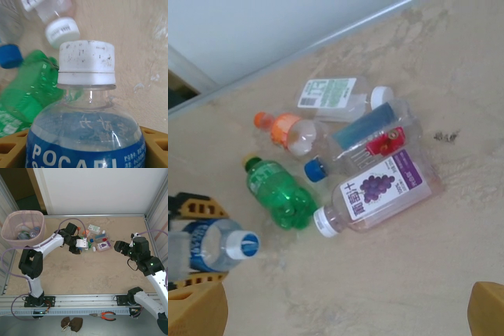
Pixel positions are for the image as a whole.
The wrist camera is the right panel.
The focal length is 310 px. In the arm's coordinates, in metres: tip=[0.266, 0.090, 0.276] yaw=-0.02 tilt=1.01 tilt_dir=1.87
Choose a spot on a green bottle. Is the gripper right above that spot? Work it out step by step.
Green bottle: pixel (278, 196)
Spot straight below the gripper: (468, 326)
Error right in the image ≈ -0.209 m
Error up in the image ≈ 0.160 m
Image right, in the arm's axes = (cos(yaw), sin(yaw)) = (cos(-0.02), sin(-0.02)) = (1.000, -0.020)
Image up, in the arm's axes = (-sin(yaw), cos(yaw)) = (0.020, 1.000)
Move = error right * image right + error up * image up = -0.209 * (1.000, -0.020) + 0.160 * (0.020, 1.000) = (-0.206, 0.164) m
Target = tip + move = (0.266, 0.090) + (-0.206, 0.164) = (0.060, 0.254) m
Distance to move = sqrt((-0.206)^2 + 0.164^2) = 0.263 m
Lined up (within 0.02 m)? 0.263 >= 0.02, so no
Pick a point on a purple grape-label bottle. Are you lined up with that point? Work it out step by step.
Purple grape-label bottle: pixel (378, 188)
Spot straight below the gripper: (468, 326)
Error right in the image ≈ -0.072 m
Error up in the image ≈ 0.148 m
Image right, in the arm's axes = (cos(yaw), sin(yaw)) = (cos(-0.02), sin(-0.02)) = (1.000, -0.020)
Image up, in the arm's axes = (-sin(yaw), cos(yaw)) = (0.020, 1.000)
Move = error right * image right + error up * image up = -0.072 * (1.000, -0.020) + 0.148 * (0.020, 1.000) = (-0.069, 0.149) m
Target = tip + move = (0.266, 0.090) + (-0.069, 0.149) = (0.197, 0.239) m
Distance to move = sqrt((-0.069)^2 + 0.149^2) = 0.164 m
Lined up (within 0.02 m)? 0.164 >= 0.02, so no
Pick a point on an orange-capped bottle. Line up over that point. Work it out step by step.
Orange-capped bottle: pixel (288, 131)
Spot straight below the gripper: (468, 326)
Error right in the image ≈ -0.197 m
Error up in the image ≈ 0.257 m
Image right, in the arm's axes = (cos(yaw), sin(yaw)) = (cos(-0.02), sin(-0.02)) = (1.000, -0.020)
Image up, in the arm's axes = (-sin(yaw), cos(yaw)) = (0.020, 1.000)
Move = error right * image right + error up * image up = -0.197 * (1.000, -0.020) + 0.257 * (0.020, 1.000) = (-0.192, 0.261) m
Target = tip + move = (0.266, 0.090) + (-0.192, 0.261) = (0.074, 0.351) m
Distance to move = sqrt((-0.192)^2 + 0.261^2) = 0.324 m
Lined up to begin with (within 0.02 m)? 0.324 >= 0.02, so no
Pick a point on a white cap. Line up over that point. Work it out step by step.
White cap: pixel (241, 245)
Spot straight below the gripper: (468, 326)
Error right in the image ≈ -0.193 m
Error up in the image ≈ 0.073 m
Image right, in the arm's axes = (cos(yaw), sin(yaw)) = (cos(-0.02), sin(-0.02)) = (1.000, -0.020)
Image up, in the arm's axes = (-sin(yaw), cos(yaw)) = (0.020, 1.000)
Move = error right * image right + error up * image up = -0.193 * (1.000, -0.020) + 0.073 * (0.020, 1.000) = (-0.192, 0.077) m
Target = tip + move = (0.266, 0.090) + (-0.192, 0.077) = (0.074, 0.167) m
Distance to move = sqrt((-0.192)^2 + 0.077^2) = 0.207 m
Lined up to begin with (within 0.02 m)? 0.207 >= 0.02, so no
